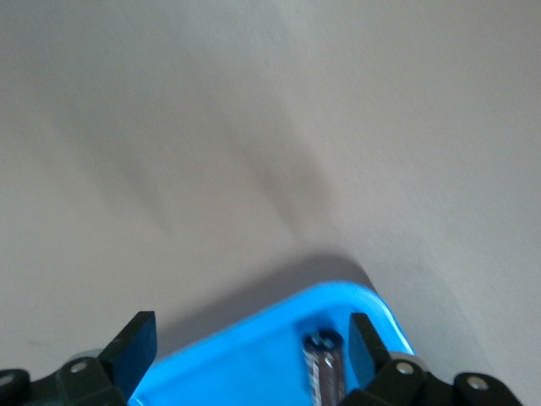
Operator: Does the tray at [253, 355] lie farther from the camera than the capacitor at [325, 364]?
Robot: yes
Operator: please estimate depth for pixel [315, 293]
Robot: 20.5 cm
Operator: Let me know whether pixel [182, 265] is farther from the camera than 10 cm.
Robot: yes
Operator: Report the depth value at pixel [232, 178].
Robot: 22.9 cm
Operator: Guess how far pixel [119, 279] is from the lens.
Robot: 25.6 cm
